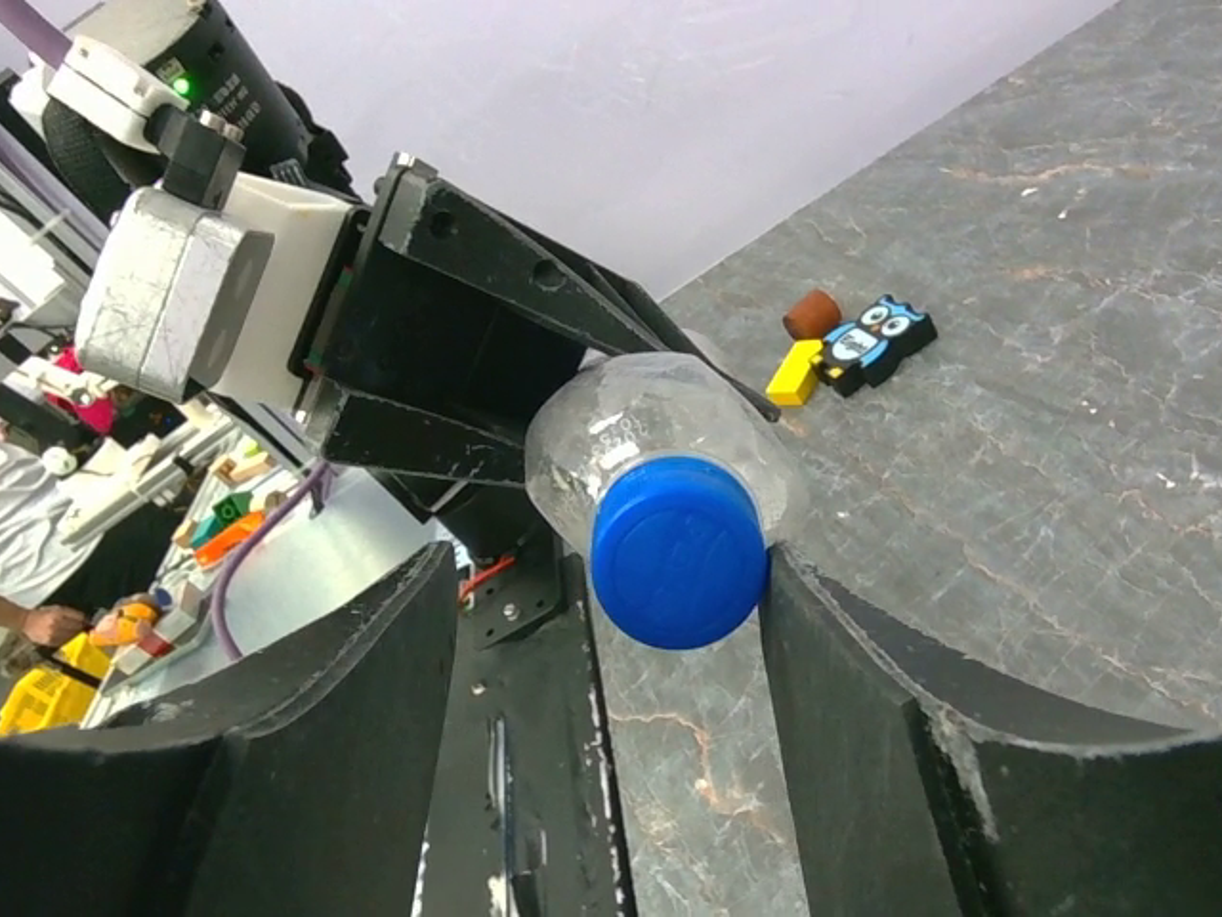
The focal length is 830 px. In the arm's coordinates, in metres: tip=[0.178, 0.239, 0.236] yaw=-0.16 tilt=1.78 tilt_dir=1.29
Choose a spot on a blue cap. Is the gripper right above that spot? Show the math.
Blue cap: pixel (678, 549)
Spot straight below the gripper: (607, 553)
Gap right in the image ≈ 0.016 m
Gap up in the image ≈ -0.009 m
Image right, in the arm's axes = (cos(yaw), sin(yaw)) = (cos(-0.16), sin(-0.16)) = (0.987, -0.159)
Image up, in the arm's axes = (-sin(yaw), cos(yaw)) = (0.159, 0.987)
Move = gap right · image right + gap up · image up = 0.016 · (0.987, -0.159) + (-0.009) · (0.159, 0.987) = (0.014, -0.011) m
Target = tip + move = (0.178, 0.239) + (0.014, -0.011) = (0.192, 0.228) m
Length of the move = √(0.014² + (-0.011)²) = 0.018 m
Lined up (within 0.02 m)? 0.018 < 0.02, so yes
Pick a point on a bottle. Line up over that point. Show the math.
Bottle: pixel (663, 472)
Spot straight below the gripper: (607, 553)
Gap right in the image ≈ 0.017 m
Gap up in the image ≈ 0.003 m
Image right, in the arm's axes = (cos(yaw), sin(yaw)) = (cos(-0.16), sin(-0.16)) = (0.987, -0.159)
Image up, in the arm's axes = (-sin(yaw), cos(yaw)) = (0.159, 0.987)
Move = gap right · image right + gap up · image up = 0.017 · (0.987, -0.159) + 0.003 · (0.159, 0.987) = (0.017, 0.000) m
Target = tip + move = (0.178, 0.239) + (0.017, 0.000) = (0.195, 0.239) m
Length of the move = √(0.017² + 0.000²) = 0.017 m
Lined up before the move (within 0.02 m)? 0.017 < 0.02, so yes
